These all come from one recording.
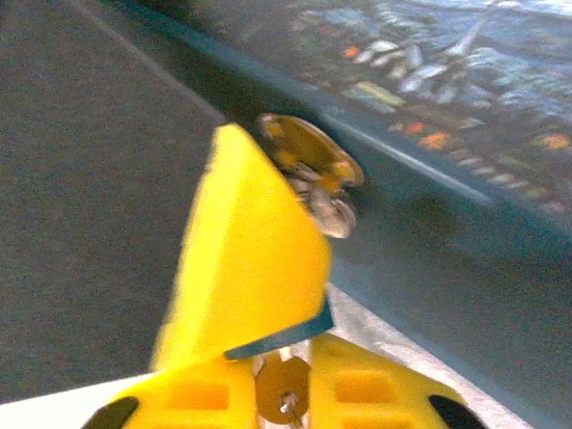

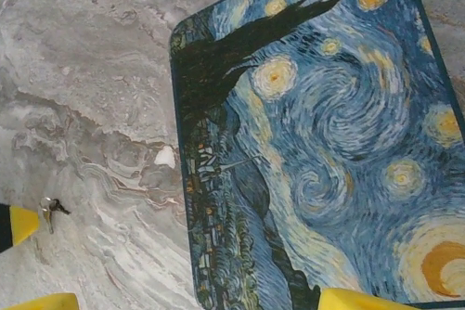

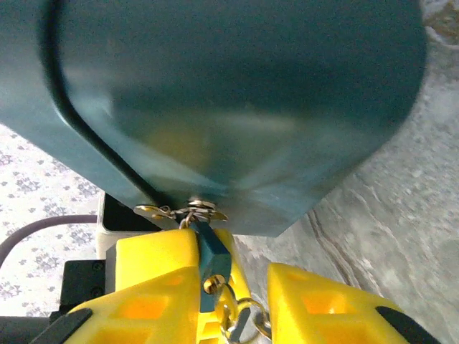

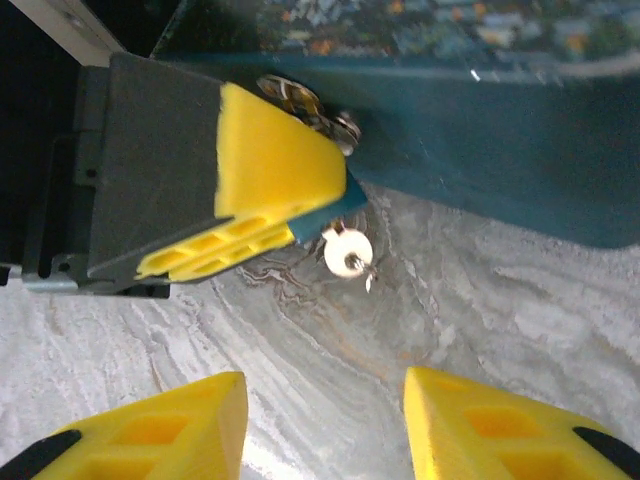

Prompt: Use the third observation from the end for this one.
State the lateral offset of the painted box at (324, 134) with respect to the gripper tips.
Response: 2.3 inches to the right

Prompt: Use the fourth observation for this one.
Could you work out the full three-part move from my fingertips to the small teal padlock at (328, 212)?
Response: 0.0 inches to the right, then 1.2 inches up, then 1.5 inches forward

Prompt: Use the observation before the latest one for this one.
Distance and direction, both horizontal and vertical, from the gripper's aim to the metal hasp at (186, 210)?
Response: 0.7 inches to the left, then 0.4 inches up

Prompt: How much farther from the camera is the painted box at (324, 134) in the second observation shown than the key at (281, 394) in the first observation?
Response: 3.4 inches

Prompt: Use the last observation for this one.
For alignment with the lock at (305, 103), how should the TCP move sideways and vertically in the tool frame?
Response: 0.2 inches to the left, then 2.4 inches up

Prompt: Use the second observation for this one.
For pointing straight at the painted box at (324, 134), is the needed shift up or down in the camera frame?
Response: up

